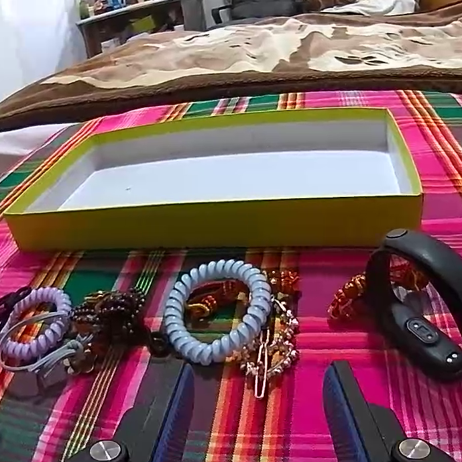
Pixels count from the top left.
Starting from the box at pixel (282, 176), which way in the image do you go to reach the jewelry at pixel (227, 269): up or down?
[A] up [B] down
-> B
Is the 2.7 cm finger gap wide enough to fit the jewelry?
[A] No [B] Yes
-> A
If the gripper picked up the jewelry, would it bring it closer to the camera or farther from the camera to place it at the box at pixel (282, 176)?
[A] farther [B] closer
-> A
